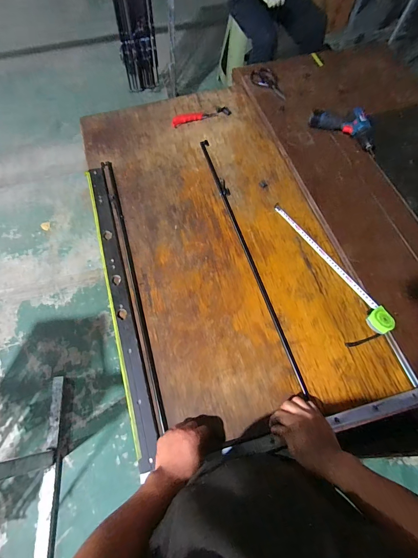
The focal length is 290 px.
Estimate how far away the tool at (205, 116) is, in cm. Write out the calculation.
Opposite edges: (171, 123), (229, 109)
Real size across the view ≈ 21.6 cm
Size in pixels = √((229 − 171)² + (123 − 109)²) = 60 px
Distance = focal length × real size ÷ size in pixels = 290 × 21.6 ÷ 60 = 104.4 cm
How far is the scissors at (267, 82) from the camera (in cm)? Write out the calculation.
Opposite edges: (250, 77), (284, 95)
Real size across the view ≈ 14.9 cm
Size in pixels = √((284 − 250)² + (95 − 77)²) = 38 px
Distance = focal length × real size ÷ size in pixels = 290 × 14.9 ÷ 38 = 113.7 cm
